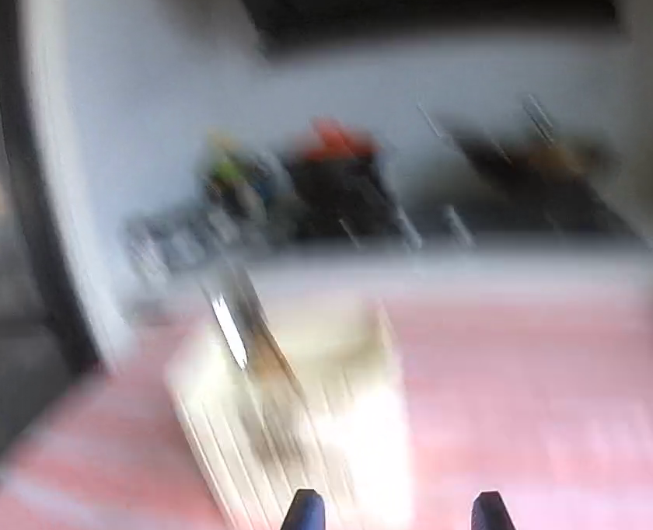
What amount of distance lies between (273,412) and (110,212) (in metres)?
0.782

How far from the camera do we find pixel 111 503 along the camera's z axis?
0.399m

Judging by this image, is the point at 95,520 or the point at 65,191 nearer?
the point at 95,520

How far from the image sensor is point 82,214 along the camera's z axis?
846 mm

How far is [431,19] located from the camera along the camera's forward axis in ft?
3.322

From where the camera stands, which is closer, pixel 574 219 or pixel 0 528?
pixel 0 528

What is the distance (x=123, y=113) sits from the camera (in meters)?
0.957

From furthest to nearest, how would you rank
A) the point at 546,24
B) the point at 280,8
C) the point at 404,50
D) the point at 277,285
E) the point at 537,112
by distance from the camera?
1. the point at 404,50
2. the point at 280,8
3. the point at 546,24
4. the point at 537,112
5. the point at 277,285

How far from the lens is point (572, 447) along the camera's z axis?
35.5 centimetres

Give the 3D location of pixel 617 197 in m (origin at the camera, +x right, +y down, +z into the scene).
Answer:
(0.719, -0.209, 1.048)

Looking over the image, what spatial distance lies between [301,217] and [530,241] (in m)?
0.483

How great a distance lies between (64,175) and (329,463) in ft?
2.538

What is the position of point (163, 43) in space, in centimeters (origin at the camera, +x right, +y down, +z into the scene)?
(-42.1, -58.0, 107.7)

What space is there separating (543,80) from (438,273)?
2.301 ft

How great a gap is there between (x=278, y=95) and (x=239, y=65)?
16.0 cm

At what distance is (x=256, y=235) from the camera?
3.675ft

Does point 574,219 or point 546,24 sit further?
point 546,24

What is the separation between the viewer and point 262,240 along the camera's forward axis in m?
1.062

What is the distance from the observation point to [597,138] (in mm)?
1036

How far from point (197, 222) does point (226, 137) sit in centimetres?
38.3

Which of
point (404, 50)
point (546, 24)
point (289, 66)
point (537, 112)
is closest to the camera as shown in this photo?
point (537, 112)

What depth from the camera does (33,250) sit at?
0.886 metres

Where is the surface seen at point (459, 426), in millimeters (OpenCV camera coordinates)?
(125, 151, 420)
